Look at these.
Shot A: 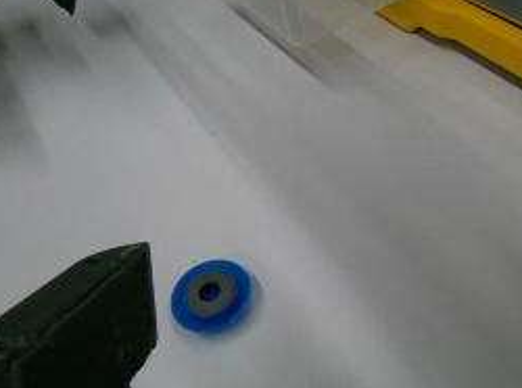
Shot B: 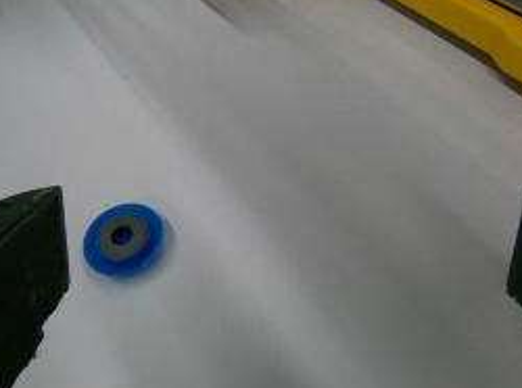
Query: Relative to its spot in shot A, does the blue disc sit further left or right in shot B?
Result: Left.
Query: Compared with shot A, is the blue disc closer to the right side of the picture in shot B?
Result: No.
